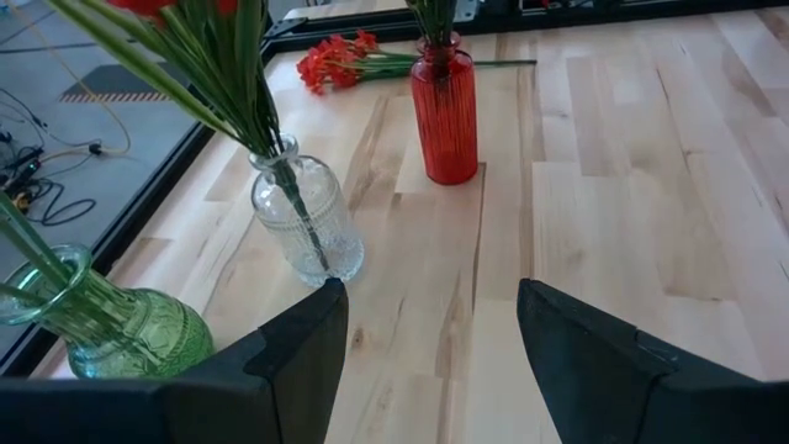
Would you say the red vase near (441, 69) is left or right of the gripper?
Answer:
Right.
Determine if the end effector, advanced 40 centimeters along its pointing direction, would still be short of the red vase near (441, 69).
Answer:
No.
